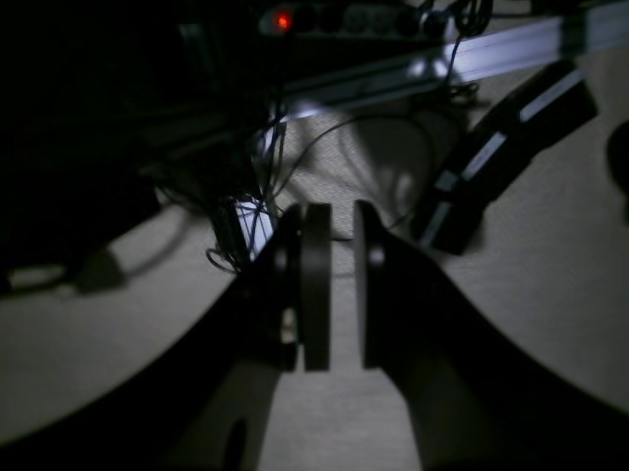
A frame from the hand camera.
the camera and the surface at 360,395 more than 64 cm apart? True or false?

False

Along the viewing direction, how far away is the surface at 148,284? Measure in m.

0.387 m from the camera.

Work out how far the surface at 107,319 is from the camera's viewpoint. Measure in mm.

410 mm, roughly.

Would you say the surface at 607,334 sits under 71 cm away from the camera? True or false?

True

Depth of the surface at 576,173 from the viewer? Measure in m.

I'd estimate 0.289 m.

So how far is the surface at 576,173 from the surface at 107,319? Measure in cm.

Roughly 44.7 cm in a straight line.

